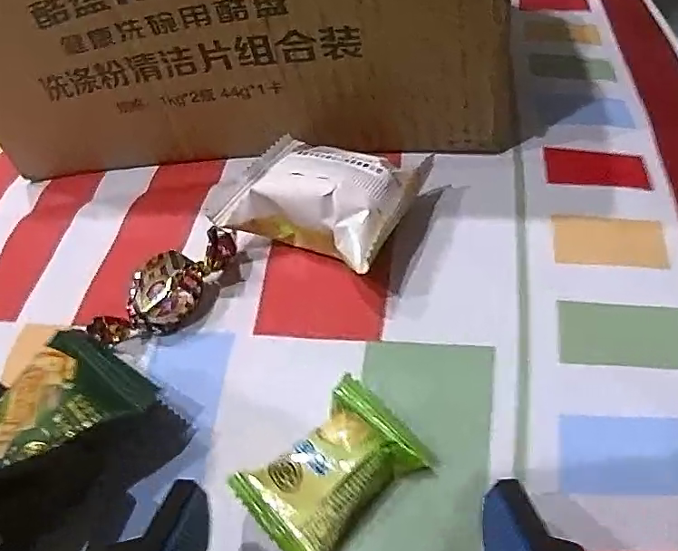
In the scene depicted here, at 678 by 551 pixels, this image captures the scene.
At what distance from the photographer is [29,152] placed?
0.778ft

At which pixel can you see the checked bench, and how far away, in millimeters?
[601, 368], 144 millimeters

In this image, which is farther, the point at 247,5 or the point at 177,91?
the point at 177,91

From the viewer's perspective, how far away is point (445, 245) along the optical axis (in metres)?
0.181

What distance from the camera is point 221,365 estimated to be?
168 millimetres

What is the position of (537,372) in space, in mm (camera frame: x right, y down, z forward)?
(55, 26, 147)

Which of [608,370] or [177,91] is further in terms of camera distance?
[177,91]

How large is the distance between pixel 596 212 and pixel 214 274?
0.433 ft

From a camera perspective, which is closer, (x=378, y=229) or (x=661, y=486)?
(x=661, y=486)

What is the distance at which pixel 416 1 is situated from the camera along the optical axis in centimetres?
15.6

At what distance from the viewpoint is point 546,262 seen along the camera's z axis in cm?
17.0

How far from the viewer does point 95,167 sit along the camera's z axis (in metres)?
0.243

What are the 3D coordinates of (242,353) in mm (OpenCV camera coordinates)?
(-30, 24, 169)

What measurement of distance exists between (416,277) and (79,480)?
11.6cm

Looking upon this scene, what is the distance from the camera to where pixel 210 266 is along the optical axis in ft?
0.595

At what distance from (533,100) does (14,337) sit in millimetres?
234

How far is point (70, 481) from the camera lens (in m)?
0.126

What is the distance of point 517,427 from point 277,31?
14.2 cm
